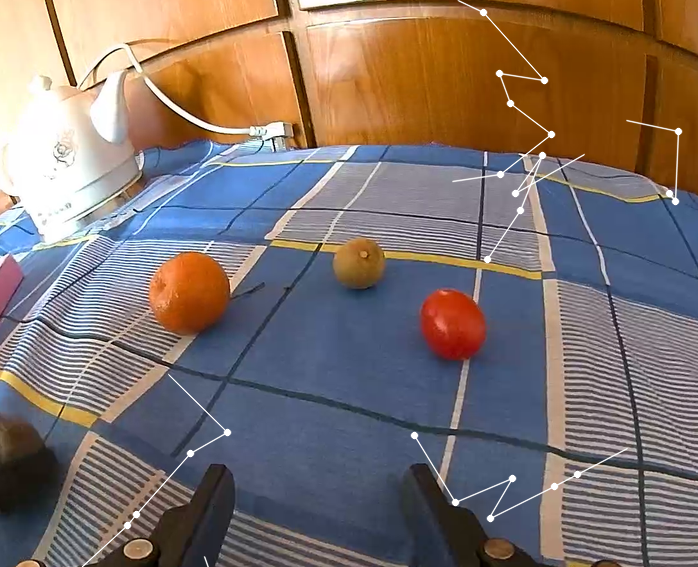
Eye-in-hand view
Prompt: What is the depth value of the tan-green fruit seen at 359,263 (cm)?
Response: around 19.3 cm

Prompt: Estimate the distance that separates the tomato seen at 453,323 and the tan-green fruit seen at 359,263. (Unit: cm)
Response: around 6.1 cm

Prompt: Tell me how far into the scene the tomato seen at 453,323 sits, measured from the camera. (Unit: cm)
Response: around 15.1 cm

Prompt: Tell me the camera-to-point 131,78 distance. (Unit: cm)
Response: around 45.4 cm

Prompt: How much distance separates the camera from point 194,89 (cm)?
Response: around 44.6 cm

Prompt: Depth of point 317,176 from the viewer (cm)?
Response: around 34.2 cm

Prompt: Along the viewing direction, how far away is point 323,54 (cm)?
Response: around 39.0 cm

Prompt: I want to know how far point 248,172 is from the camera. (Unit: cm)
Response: around 37.8 cm

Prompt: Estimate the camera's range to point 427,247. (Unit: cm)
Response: around 22.9 cm

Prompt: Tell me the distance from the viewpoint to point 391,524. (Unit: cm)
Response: around 10.3 cm

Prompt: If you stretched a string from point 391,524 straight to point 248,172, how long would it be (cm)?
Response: around 35.0 cm

